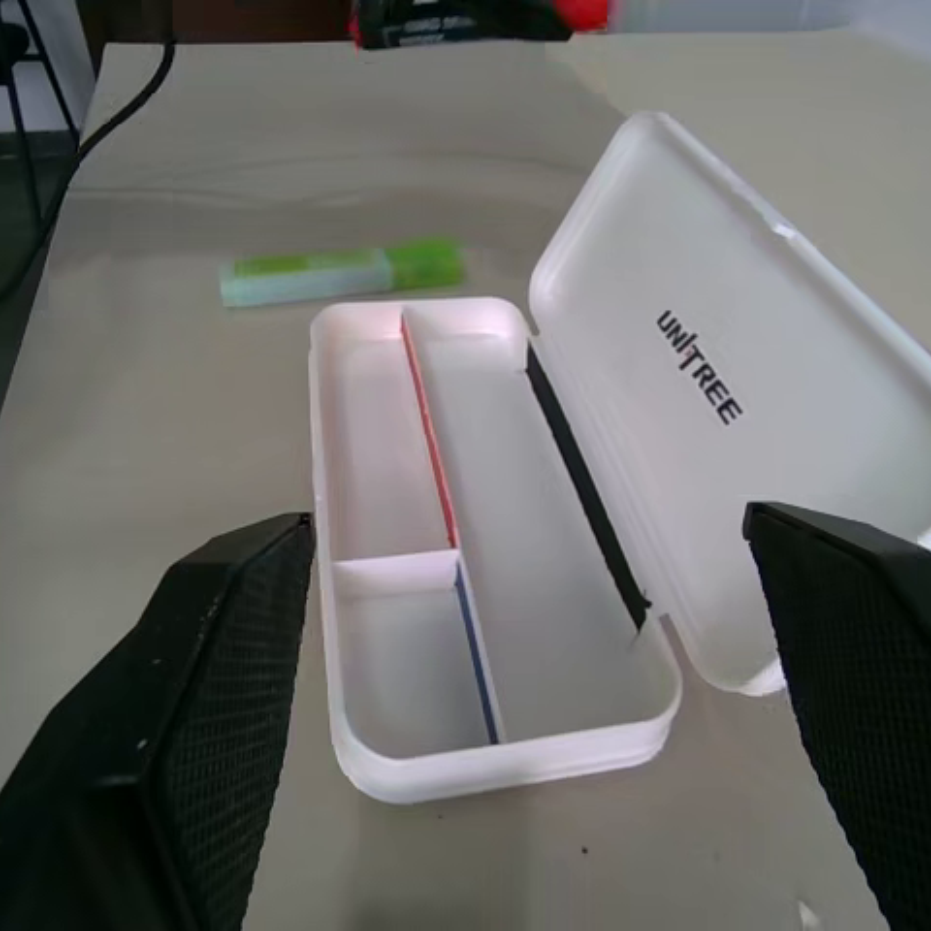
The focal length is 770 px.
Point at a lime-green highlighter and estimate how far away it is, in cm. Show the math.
Position in the image: (425, 262)
Opposite edges: (220, 285), (461, 260)
Size in pixels = sqrt((461 - 220)**2 + (285 - 260)**2) = 242 px
Actual size ~ 11.0 cm
Distance from the camera = focal length * actual size / size in pixels = 770 * 11.0 / 242 = 35.0 cm
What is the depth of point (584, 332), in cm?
27.8
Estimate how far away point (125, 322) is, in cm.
32.4
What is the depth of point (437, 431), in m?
0.28
